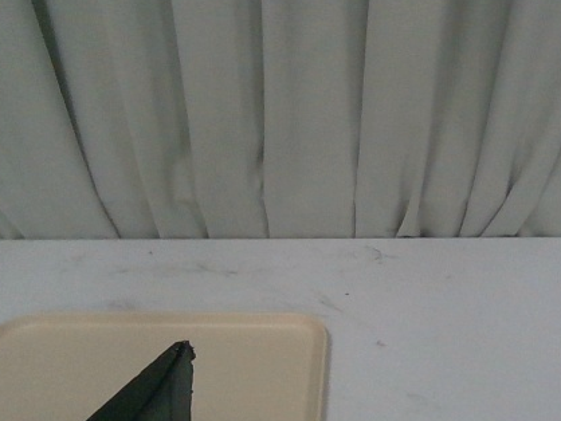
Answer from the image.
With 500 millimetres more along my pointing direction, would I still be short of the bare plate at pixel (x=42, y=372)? no
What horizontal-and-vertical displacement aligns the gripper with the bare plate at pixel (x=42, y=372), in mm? Shift 263 millimetres to the left and 260 millimetres down.
